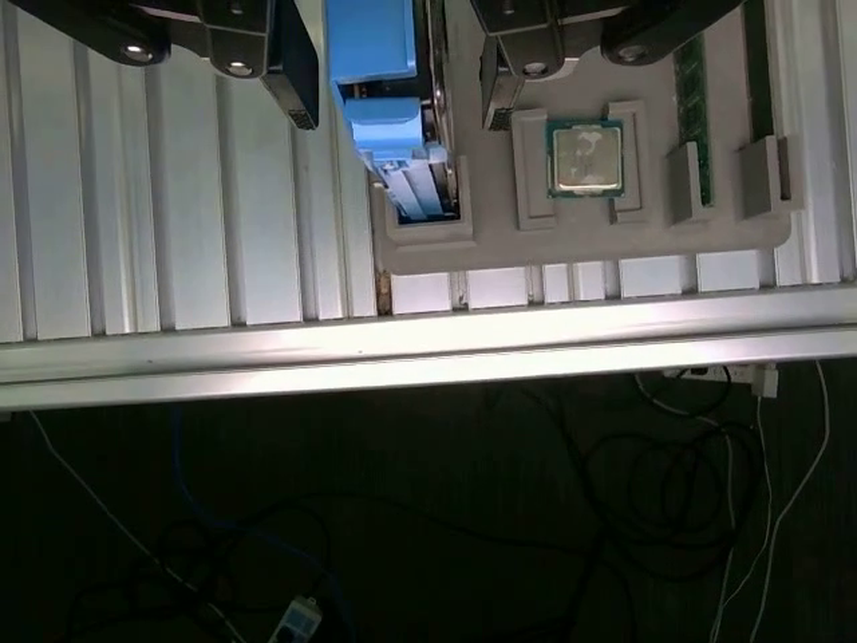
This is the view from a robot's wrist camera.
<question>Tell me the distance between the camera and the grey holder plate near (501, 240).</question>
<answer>10.6 inches</answer>
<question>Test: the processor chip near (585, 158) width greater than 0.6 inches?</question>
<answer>yes</answer>
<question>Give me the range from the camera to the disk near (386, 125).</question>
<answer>4.9 inches</answer>
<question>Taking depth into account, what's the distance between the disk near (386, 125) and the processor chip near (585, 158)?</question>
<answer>6.2 inches</answer>
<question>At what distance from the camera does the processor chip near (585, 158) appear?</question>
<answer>10.0 inches</answer>
